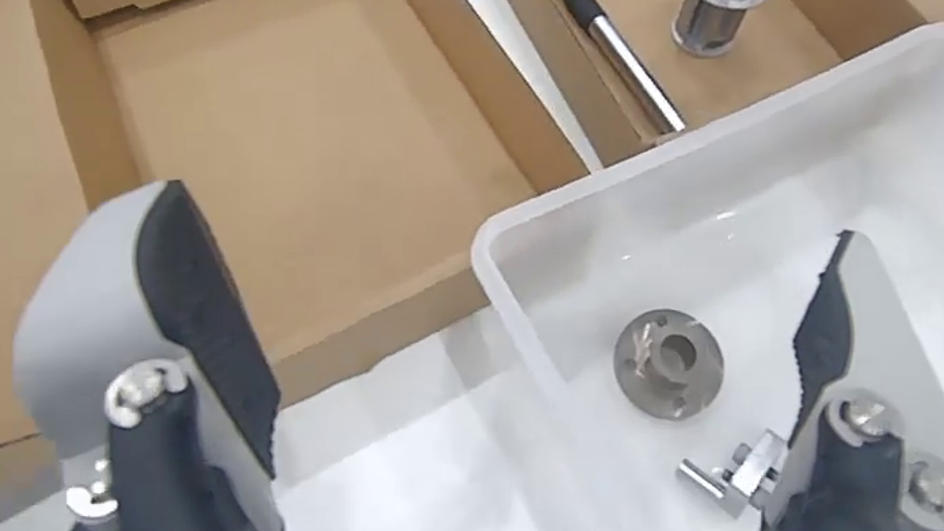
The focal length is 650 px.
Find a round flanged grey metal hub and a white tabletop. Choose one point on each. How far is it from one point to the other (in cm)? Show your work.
Round flanged grey metal hub: pixel (666, 363), depth ≈ 33.1 cm
White tabletop: pixel (381, 459), depth ≈ 30.7 cm
Offset in the image plane ≈ 14.8 cm
Depth offset = 33.1 - 30.7 = 2.4 cm
Distance = sqrt(offset in the image plane^2 + depth offset^2) = sqrt(14.8^2 + 2.4^2) = 15.0 cm
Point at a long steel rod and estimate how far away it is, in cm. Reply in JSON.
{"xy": [592, 16], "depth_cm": 43.3}
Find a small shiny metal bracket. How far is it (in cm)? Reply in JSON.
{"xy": [734, 470], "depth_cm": 30.5}
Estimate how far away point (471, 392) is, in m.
0.324
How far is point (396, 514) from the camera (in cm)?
29.6
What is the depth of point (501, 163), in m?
0.387
